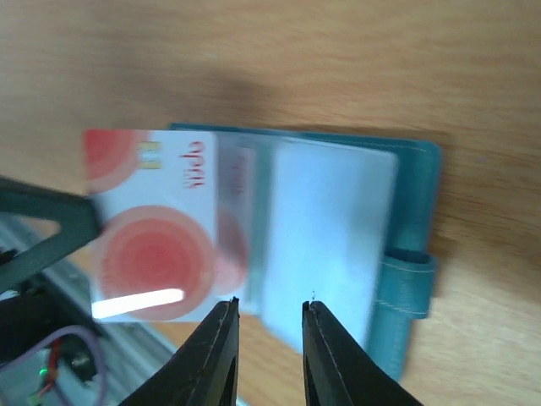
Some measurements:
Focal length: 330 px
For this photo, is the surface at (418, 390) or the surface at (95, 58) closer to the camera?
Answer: the surface at (418, 390)
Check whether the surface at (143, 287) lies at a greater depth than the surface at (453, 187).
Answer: yes
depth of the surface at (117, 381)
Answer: about 12.1 inches
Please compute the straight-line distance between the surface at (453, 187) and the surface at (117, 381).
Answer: about 13.0 inches
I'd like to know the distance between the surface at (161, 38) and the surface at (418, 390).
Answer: about 9.3 inches
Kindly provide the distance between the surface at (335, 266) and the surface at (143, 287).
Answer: about 3.3 inches
